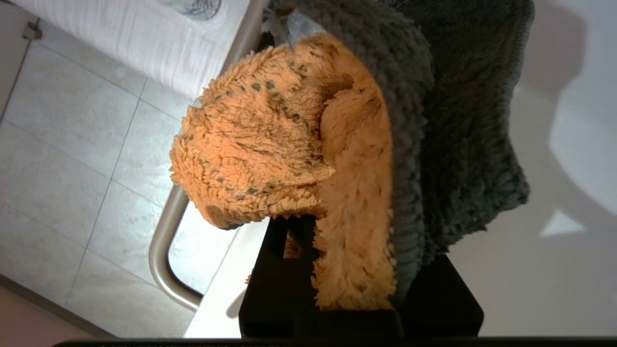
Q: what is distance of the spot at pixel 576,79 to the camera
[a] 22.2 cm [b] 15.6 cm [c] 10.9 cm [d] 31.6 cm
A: b
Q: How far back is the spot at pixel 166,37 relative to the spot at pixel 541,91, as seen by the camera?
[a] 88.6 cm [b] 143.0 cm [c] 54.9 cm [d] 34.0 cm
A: d
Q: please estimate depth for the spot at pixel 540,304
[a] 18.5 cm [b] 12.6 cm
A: a
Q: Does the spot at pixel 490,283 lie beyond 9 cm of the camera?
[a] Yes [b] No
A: a
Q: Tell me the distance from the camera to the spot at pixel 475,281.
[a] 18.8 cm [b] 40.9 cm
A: a
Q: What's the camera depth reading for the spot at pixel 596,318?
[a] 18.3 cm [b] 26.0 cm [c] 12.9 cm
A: a
